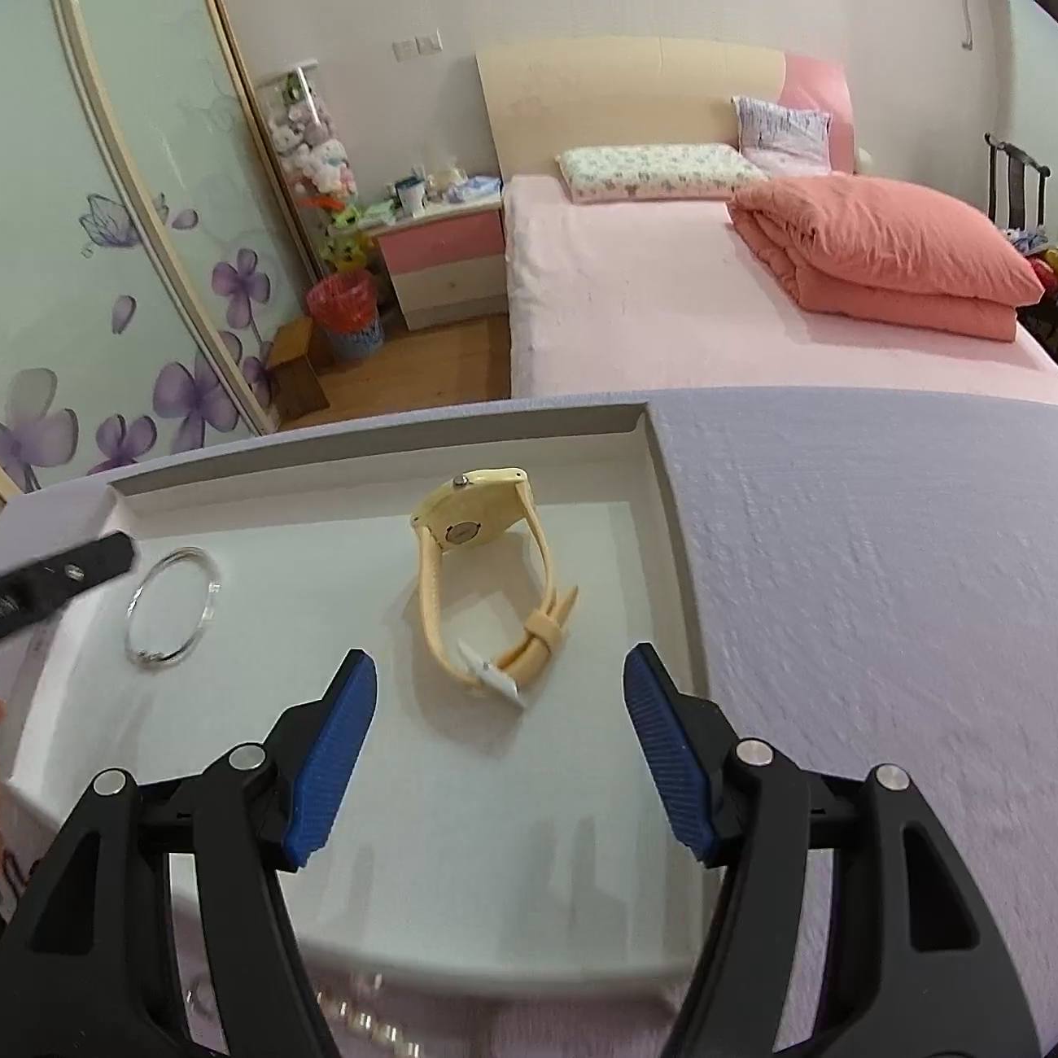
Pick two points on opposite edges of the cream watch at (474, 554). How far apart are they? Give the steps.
Physical size ~ 7.6 cm
Edge pixels: (443, 484), (531, 682)
Size in the image = sqrt((531 - 443)**2 + (682 - 484)**2) = 217 px
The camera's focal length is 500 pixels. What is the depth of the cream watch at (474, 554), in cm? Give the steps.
Distance = focal length * physical size / size in the image = 500 * 7.6 / 217 = 17.5 cm
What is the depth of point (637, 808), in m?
0.14
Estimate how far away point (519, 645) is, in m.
0.16
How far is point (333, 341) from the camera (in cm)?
168.1
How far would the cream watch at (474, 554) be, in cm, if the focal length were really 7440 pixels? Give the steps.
Distance = focal length * physical size / size in the image = 7440 * 7.6 / 217 = 260.6 cm
